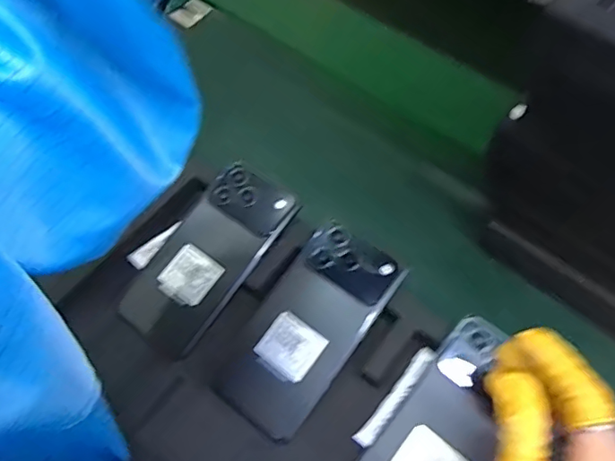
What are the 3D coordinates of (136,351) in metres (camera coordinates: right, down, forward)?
(-0.130, 0.092, 0.395)

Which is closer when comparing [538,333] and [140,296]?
[538,333]

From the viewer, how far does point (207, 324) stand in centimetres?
40.0

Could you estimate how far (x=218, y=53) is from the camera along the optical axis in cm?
65.5

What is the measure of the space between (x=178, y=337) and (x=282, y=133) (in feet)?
1.383

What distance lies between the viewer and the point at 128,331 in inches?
15.99

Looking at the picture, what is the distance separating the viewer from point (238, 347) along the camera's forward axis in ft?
1.281

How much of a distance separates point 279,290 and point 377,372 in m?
0.096

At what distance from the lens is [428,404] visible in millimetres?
355

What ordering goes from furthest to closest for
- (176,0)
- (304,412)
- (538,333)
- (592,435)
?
1. (176,0)
2. (304,412)
3. (538,333)
4. (592,435)

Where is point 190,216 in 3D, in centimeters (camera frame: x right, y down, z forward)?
(-9.6, -1.1, 42.7)

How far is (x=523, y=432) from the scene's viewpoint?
24.5 centimetres

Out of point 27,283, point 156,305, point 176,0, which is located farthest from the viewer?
point 176,0

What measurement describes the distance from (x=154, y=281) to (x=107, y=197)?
22.8 cm

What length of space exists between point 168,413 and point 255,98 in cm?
46.1

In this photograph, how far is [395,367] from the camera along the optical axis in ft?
1.294

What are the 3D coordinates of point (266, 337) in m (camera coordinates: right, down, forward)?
(-0.031, 0.080, 0.389)

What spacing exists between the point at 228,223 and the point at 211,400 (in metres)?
0.138

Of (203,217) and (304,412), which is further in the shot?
(203,217)

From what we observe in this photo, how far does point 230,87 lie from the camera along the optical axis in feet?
2.286

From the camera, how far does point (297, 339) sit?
0.385m

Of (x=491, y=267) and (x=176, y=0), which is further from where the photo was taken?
(x=176, y=0)

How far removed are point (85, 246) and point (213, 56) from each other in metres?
0.508
